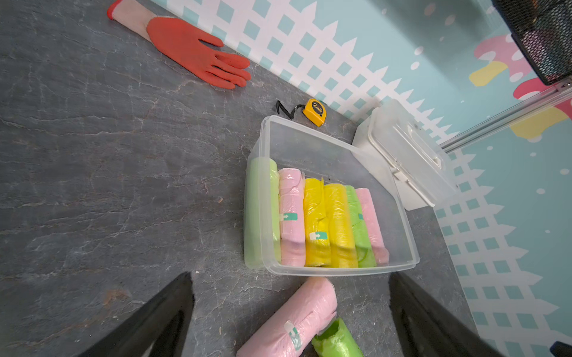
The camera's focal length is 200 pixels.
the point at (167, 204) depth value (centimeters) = 24.8
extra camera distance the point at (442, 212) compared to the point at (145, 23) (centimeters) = 42.0
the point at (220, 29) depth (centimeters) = 44.8
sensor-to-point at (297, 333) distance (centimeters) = 22.3
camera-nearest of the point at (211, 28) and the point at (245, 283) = point at (245, 283)
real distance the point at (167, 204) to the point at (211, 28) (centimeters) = 39.4
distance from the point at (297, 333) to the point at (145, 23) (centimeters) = 48.1
